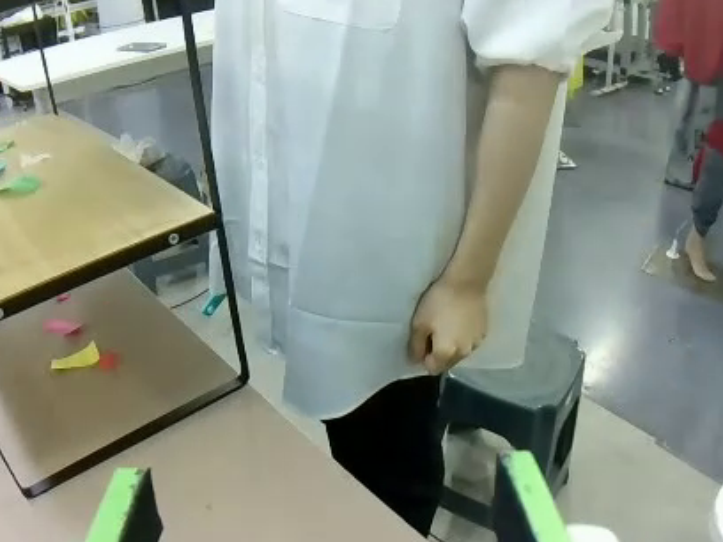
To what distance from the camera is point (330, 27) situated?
0.554 m

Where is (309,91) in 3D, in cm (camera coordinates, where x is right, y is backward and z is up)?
(-4.8, -59.5, 17.3)

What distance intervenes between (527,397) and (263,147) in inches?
27.55

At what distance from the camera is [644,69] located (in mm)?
4100

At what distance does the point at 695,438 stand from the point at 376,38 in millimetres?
1396

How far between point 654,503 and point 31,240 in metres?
1.391

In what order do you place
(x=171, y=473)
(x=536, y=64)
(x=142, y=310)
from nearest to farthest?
(x=171, y=473) → (x=536, y=64) → (x=142, y=310)

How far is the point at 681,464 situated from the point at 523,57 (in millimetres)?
1274

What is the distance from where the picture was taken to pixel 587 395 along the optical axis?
1.623 m

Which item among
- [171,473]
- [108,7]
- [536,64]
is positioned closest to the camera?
[171,473]

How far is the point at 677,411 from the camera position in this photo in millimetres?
1543

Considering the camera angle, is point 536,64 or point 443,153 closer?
point 536,64

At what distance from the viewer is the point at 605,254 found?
2.242 meters

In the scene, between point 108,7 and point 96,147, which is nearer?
point 96,147

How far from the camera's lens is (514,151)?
56.4 centimetres

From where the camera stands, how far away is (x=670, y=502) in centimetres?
129.9

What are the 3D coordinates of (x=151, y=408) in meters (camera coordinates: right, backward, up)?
(-0.173, -0.501, -0.114)

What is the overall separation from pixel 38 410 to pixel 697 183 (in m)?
2.128

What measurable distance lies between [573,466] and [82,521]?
1.275 metres

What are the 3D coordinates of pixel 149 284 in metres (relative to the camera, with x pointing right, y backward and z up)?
(-0.774, -2.250, -0.047)

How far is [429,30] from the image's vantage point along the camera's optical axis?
0.541m

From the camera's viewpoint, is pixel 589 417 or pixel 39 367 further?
pixel 589 417

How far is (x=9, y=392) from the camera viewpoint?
20.19 inches
